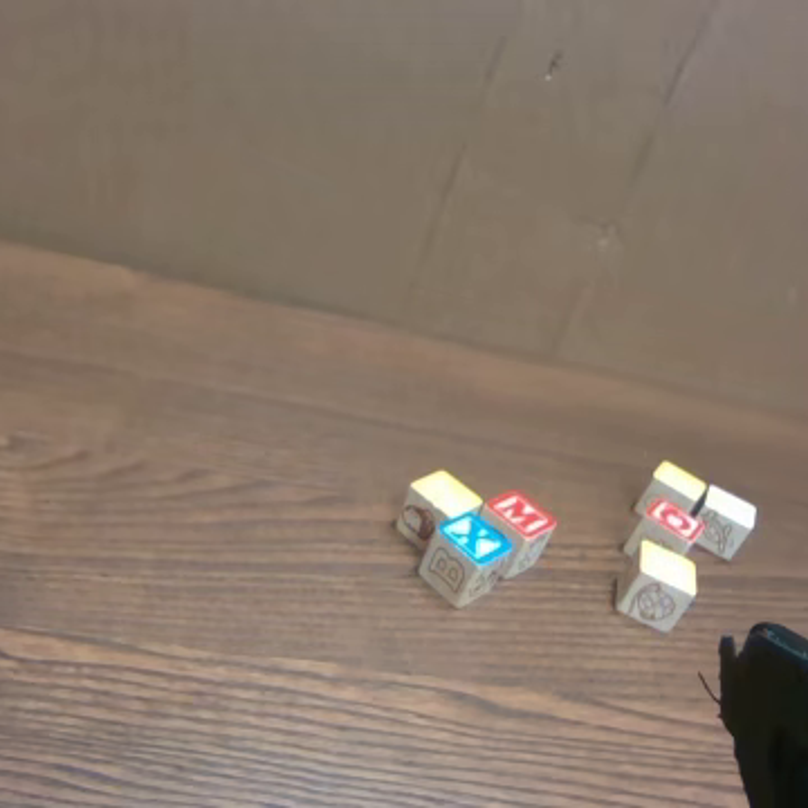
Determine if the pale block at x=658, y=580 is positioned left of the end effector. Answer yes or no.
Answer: No
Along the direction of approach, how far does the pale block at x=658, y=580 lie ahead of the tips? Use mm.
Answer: 226
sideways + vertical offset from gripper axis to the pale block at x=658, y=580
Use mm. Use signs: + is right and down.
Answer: (164, 173)
